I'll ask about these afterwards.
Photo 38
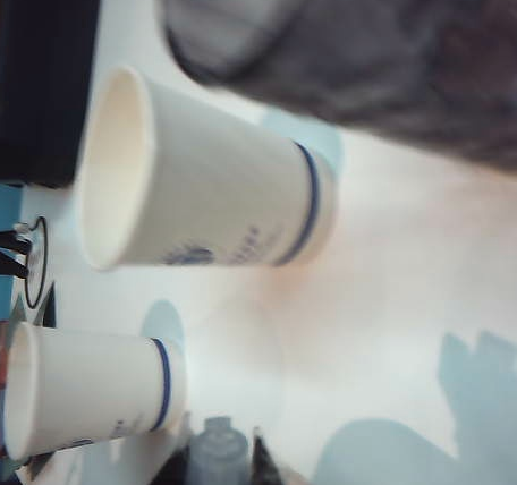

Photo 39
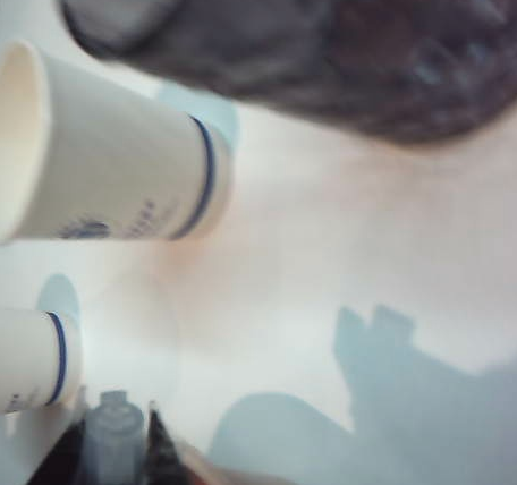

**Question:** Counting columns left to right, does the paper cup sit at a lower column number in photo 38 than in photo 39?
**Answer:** No.

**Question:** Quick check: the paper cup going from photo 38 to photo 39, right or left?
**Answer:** Left.

